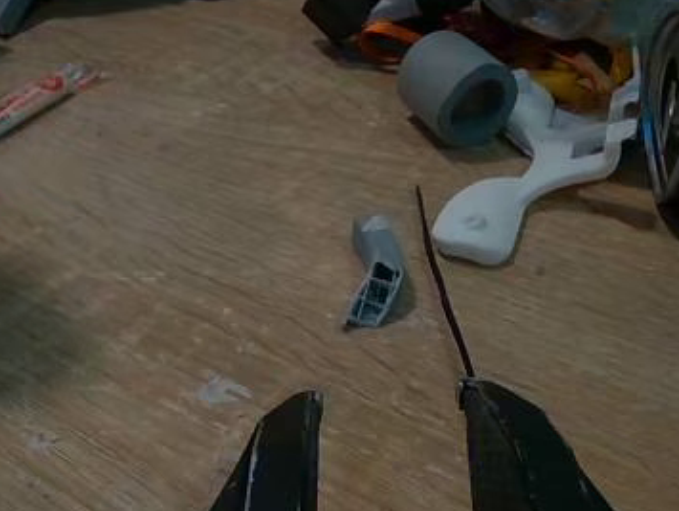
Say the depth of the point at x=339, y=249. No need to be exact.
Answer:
It's about 8 in away.
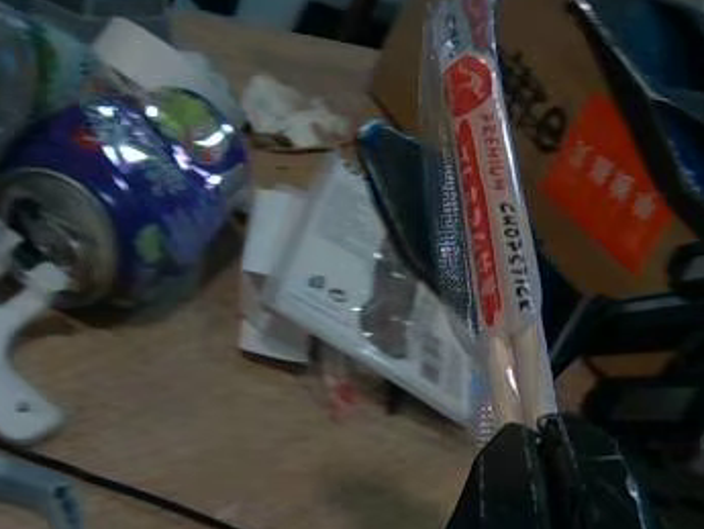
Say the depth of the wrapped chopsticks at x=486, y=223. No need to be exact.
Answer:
It's about 5 in away.
